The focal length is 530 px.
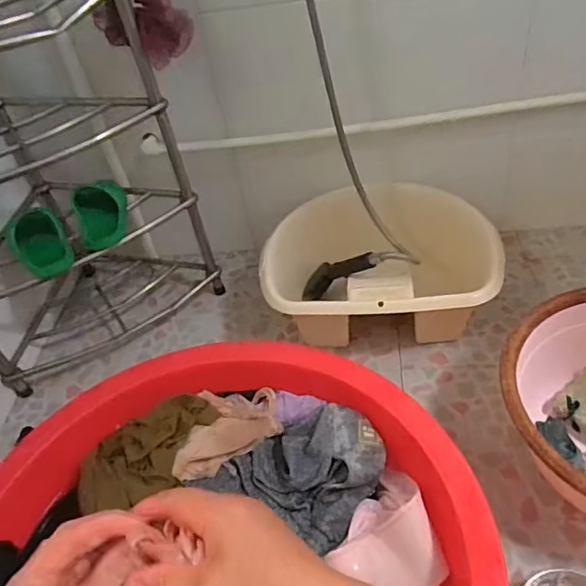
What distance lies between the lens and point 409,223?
3.698 feet

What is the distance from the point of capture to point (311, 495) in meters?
0.712

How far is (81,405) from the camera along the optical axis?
0.816m

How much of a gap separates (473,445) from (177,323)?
659 mm

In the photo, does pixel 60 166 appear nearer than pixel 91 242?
No

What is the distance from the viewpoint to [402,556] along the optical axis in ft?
2.105

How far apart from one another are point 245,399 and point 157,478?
0.592 ft

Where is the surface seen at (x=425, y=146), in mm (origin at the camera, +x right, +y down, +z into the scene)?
(281, -308, 1131)

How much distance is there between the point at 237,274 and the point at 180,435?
0.588 metres

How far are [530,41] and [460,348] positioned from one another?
1.844 ft

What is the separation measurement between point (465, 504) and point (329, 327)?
46.8 centimetres

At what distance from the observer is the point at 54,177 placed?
1184 millimetres

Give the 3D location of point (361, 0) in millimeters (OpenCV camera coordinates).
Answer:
(122, -511, 957)

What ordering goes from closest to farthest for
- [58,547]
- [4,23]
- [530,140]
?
[58,547] < [4,23] < [530,140]

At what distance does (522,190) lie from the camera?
45.78 inches

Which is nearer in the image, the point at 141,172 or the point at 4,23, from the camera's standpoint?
the point at 4,23

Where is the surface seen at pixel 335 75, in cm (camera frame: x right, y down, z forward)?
(8.3, -42.2, 105.5)

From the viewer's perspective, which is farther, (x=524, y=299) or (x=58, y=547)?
(x=524, y=299)

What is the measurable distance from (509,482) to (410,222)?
0.558 meters

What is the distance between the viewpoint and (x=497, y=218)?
3.996ft

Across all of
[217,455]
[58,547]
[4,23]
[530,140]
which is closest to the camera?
[58,547]

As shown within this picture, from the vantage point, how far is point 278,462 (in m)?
0.755

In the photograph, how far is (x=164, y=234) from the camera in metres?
1.297
